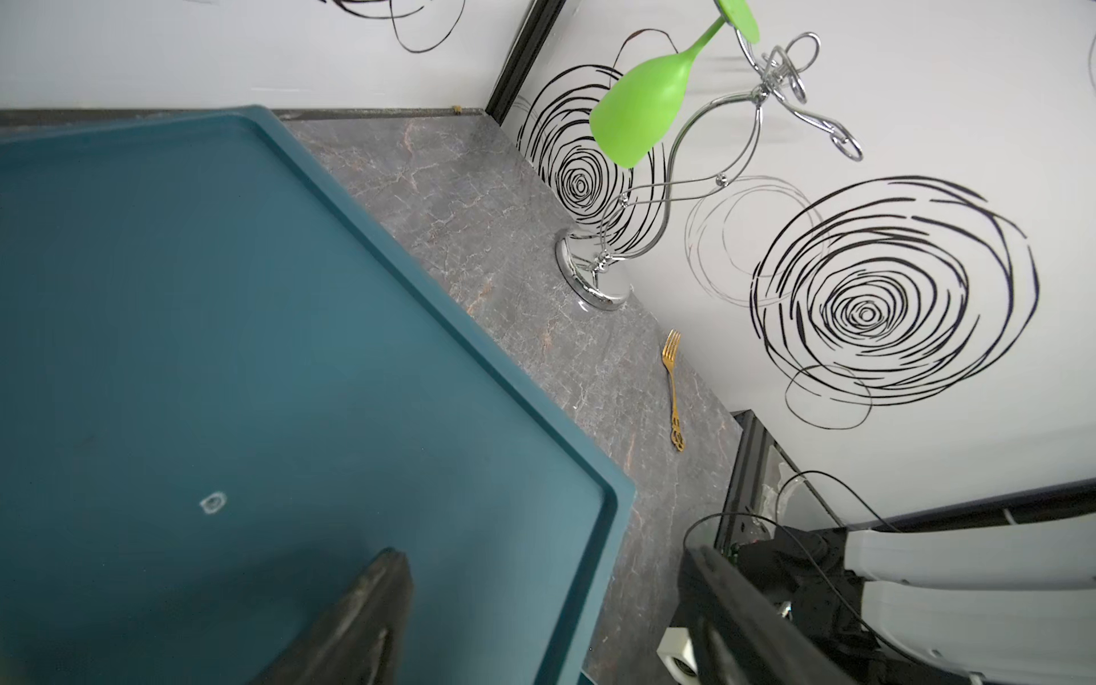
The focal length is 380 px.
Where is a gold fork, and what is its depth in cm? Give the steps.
Location: (675, 336)
Edge pixels: (670, 330), (675, 447)
Size in the image = √((675 - 670)² + (447 - 330)²) = 117 px
Actual size ≈ 19.1 cm
Distance = focal length × actual size / size in the image = 380 × 19.1 / 117 = 62.0 cm
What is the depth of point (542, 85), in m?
0.705
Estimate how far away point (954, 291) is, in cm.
52.1
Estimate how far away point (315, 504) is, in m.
0.098
